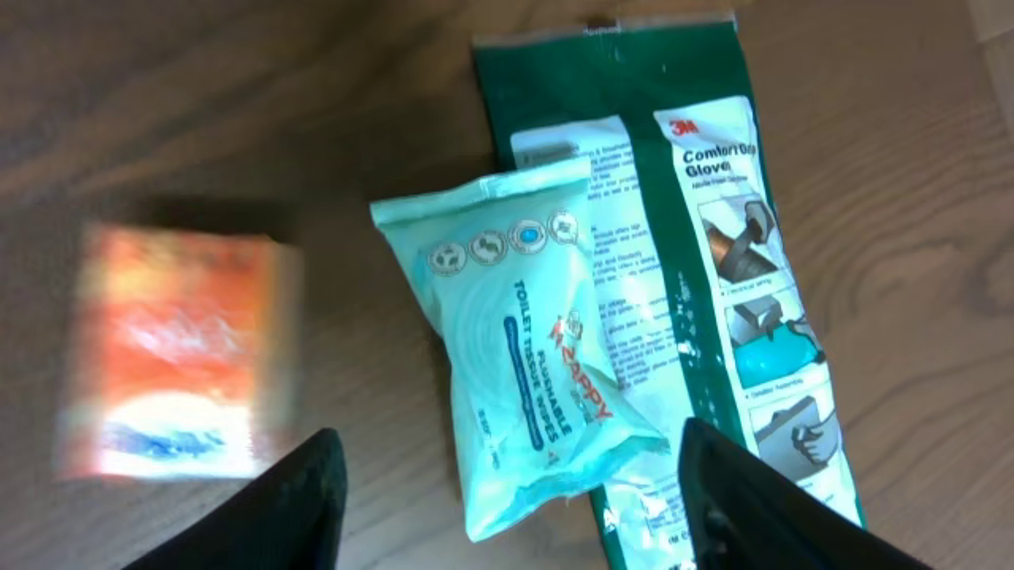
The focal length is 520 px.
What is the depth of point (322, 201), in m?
0.196
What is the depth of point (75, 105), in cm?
17.2
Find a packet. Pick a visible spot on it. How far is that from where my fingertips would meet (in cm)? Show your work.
Where the fingertips would meet: pixel (501, 471), depth ≈ 9.5 cm
Packet: pixel (491, 238), depth ≈ 19.2 cm
Ahead = object depth − fingertip depth = 19.2 − 9.5 = 9.7 cm
Right of the fingertips ≈ -0.4 cm
Down from the fingertips ≈ -5.1 cm
Distance = √(ahead² + right² + down²) = √(9.7² + (-0.4)² + (-5.1)²) = 11.0 cm
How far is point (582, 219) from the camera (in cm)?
20.2
